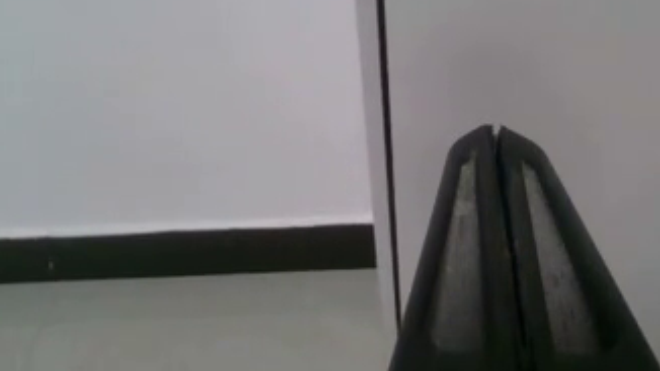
(1) the depth at pixel (359,248)?
Solution: roughly 31.5 inches
(2) the depth at pixel (450,21)?
Solution: roughly 11.2 inches
(3) the depth at pixel (5,130)?
Solution: roughly 28.8 inches
(4) the depth at pixel (268,266)?
Solution: roughly 32.5 inches
